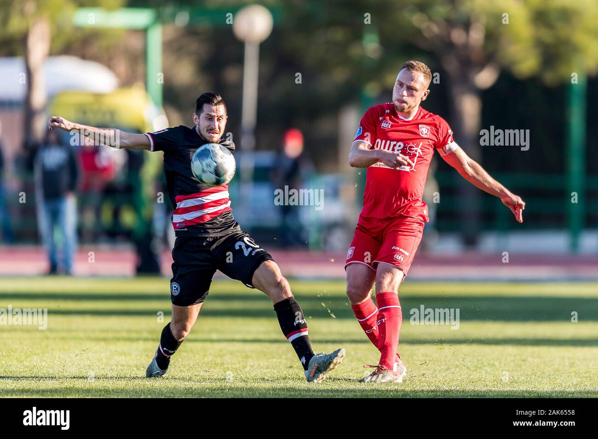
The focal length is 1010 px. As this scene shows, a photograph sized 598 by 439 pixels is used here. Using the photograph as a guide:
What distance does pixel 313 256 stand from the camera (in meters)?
21.4

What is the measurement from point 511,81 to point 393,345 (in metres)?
24.7

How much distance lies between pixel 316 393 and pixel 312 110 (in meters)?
29.2

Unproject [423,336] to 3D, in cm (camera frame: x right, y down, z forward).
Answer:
(125, 117, 1014)

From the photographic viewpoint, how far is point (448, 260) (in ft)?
69.2

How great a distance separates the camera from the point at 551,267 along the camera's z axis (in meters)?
19.8

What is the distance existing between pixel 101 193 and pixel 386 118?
1583cm

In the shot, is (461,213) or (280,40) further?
(280,40)

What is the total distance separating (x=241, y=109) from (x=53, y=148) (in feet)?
66.7

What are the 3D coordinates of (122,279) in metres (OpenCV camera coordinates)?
(-2.84, 0.98, 16.33)

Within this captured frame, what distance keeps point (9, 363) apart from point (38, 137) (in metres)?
17.1

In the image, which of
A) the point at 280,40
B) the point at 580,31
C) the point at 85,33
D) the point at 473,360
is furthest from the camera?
the point at 280,40

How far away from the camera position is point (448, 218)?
25.5m

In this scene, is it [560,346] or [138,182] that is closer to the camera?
[560,346]

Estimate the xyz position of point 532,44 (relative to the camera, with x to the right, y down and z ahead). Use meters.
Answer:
(5.26, -3.95, 22.81)

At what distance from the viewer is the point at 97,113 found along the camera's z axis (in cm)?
2452

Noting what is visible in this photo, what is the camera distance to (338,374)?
7.46 metres

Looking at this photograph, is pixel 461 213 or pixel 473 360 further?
pixel 461 213

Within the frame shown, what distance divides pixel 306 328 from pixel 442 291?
8149 mm

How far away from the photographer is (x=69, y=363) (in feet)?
25.8

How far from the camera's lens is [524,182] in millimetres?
24750

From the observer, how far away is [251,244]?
278 inches

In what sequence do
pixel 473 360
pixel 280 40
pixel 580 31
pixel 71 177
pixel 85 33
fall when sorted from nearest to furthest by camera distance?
pixel 473 360 → pixel 71 177 → pixel 580 31 → pixel 85 33 → pixel 280 40
